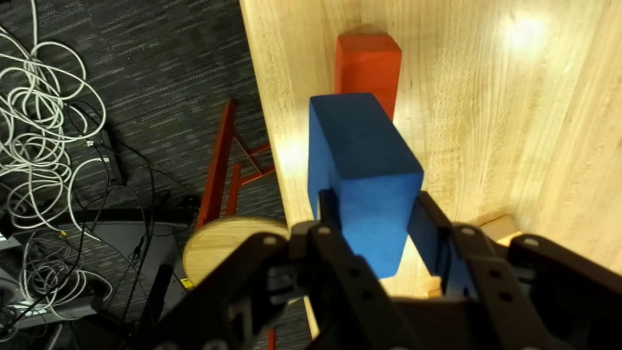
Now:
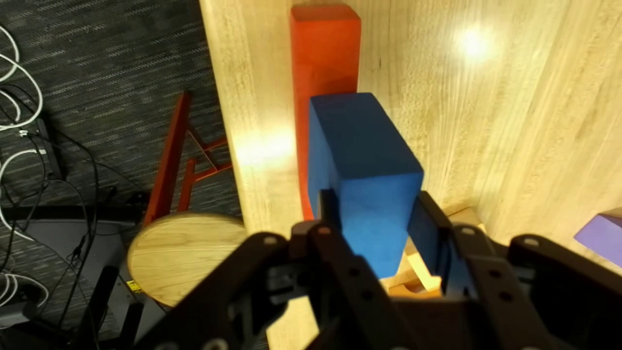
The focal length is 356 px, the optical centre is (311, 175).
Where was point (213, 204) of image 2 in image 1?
[258, 206]
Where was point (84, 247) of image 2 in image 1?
[143, 246]
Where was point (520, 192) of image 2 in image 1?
[560, 200]
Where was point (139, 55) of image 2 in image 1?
[188, 68]
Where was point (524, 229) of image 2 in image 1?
[566, 236]
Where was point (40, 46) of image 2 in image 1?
[103, 65]
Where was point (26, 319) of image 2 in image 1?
[94, 311]
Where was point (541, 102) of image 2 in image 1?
[577, 112]
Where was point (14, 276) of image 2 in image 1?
[84, 272]
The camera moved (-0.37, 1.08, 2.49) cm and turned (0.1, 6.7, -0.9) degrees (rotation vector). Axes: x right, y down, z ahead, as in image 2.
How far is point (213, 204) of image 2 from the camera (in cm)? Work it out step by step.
In image 1: (258, 206)
Lens distortion: small
Without the rotation = (258, 206) rotated by (-0.1, -6.7, 0.9) degrees = (214, 206)
Disparity in y = 206 - 204 = 2 px, too small to triangulate
Depth ≈ 155.9 cm
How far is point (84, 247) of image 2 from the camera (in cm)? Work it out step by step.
In image 1: (143, 246)
Lens distortion: small
Without the rotation = (143, 246) rotated by (-0.1, -6.7, 0.9) degrees = (88, 248)
Disparity in x = 88 - 84 = 4 px, too small to triangulate
Depth ≈ 132.8 cm
